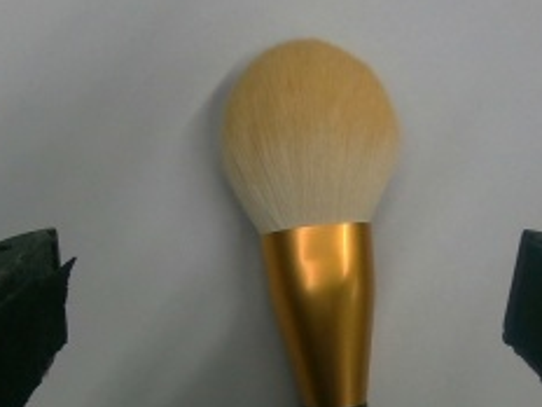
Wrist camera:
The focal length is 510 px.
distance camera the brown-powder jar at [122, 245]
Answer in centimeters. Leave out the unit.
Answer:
Not in the image.
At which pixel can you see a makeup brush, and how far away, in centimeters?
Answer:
[323, 279], 13 centimeters
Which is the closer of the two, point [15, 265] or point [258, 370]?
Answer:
point [15, 265]
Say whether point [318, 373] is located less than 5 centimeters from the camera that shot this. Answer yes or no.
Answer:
No.
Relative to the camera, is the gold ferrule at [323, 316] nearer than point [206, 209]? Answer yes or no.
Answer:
Yes.
